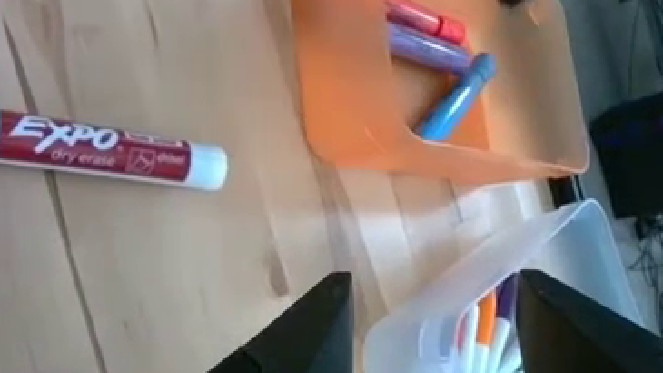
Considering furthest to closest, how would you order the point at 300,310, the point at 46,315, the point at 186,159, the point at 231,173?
the point at 231,173
the point at 186,159
the point at 46,315
the point at 300,310

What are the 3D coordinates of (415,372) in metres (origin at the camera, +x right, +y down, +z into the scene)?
(0.039, 0.085, 0.266)

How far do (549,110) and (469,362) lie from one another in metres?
0.180

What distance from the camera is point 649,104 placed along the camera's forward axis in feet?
7.629

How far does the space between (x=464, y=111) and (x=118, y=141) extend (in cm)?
22.1

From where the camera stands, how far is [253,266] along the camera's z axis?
26.1 centimetres

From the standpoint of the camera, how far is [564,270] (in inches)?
15.55

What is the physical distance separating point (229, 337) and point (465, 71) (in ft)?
0.763

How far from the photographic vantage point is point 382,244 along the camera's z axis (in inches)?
12.50

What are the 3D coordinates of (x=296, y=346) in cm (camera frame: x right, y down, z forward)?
(-0.4, 2.1, 7.7)

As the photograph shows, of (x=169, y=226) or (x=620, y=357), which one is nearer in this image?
(x=620, y=357)

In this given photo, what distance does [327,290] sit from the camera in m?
0.100

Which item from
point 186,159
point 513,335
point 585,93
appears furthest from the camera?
point 585,93

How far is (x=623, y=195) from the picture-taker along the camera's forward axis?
242.4cm

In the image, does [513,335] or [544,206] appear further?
[544,206]

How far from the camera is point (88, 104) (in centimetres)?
23.0

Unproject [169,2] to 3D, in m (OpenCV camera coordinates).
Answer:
(-0.069, -0.079, 0.265)

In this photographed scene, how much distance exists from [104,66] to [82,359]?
109 mm

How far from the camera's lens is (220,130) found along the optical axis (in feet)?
0.874

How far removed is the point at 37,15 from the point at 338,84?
122mm

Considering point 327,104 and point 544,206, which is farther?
point 544,206

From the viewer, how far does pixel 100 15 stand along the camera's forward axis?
242mm

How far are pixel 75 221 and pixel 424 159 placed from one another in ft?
0.511
